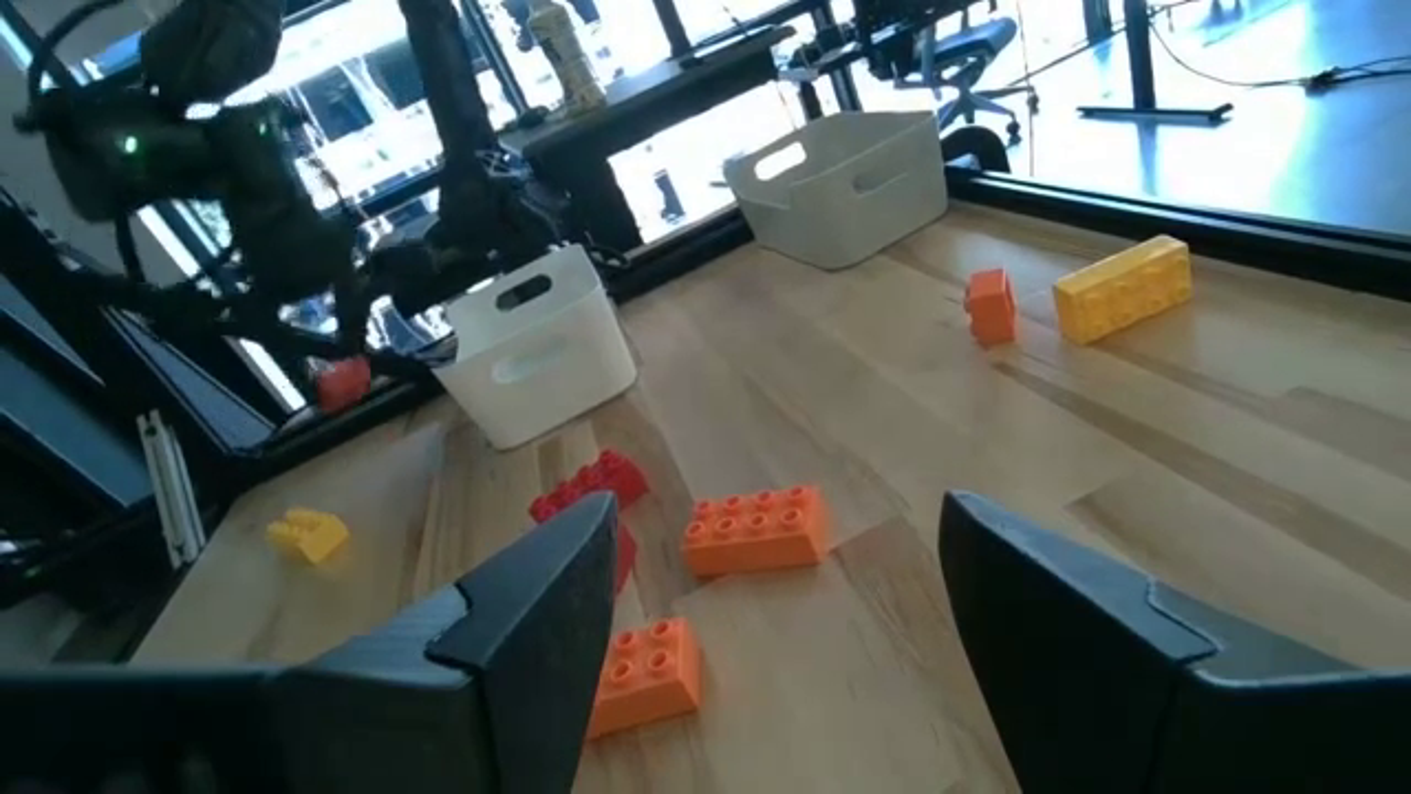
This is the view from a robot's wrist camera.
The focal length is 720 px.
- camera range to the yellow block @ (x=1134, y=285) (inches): 14
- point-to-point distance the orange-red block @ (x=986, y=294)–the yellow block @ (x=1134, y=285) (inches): 3
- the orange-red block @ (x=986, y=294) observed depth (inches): 16
